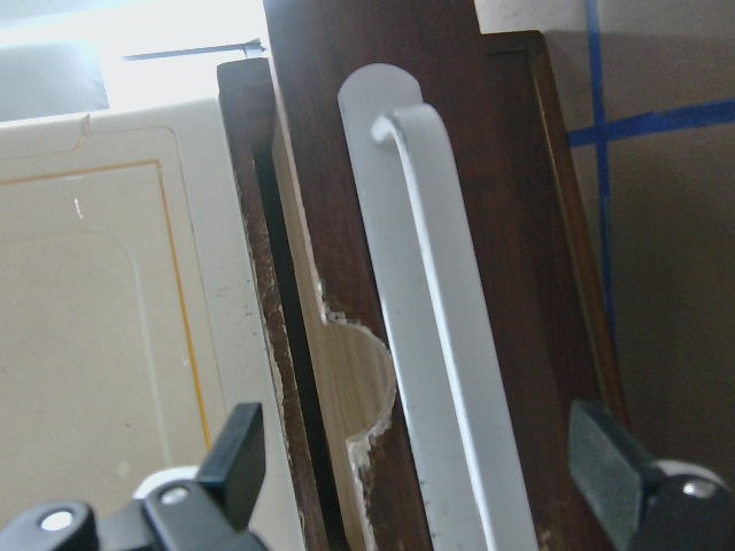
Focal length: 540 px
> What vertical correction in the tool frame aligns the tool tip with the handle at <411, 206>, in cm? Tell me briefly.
Move the gripper 5.6 centimetres up.
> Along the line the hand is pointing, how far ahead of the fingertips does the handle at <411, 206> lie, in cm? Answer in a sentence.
The handle at <411, 206> lies ahead of the gripper tips, along the gripper axis, by 2.5 centimetres.
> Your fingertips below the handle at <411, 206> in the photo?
Yes.
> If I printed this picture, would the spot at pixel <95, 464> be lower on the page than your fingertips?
Yes.
